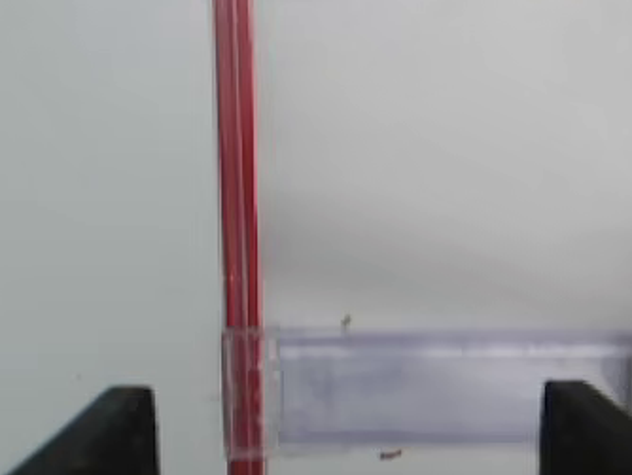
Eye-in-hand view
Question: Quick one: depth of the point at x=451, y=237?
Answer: 26.7 centimetres

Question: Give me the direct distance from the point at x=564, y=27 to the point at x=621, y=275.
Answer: 7.3 centimetres

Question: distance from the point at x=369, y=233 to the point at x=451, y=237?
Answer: 2.4 centimetres

